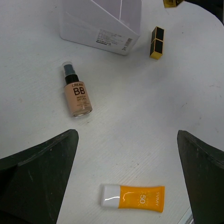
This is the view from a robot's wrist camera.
If I'm looking through this camera, how far away is the white cap at <111, 196>? I need it in inches. Digits only. Answer: 11.6
How deep is the beige BB bottle at <77, 95> relative to the fingertips, in the gripper's pointing direction? I need it in inches. Digits only. Answer: 5.2
For the white cap at <111, 196>, what's the left/right correction for the gripper? I need it in inches. Answer: 1.2 to the left
Gripper pointing at the beige BB bottle at <77, 95> with under 2 in of offset from its axis? (yes/no) Answer: no
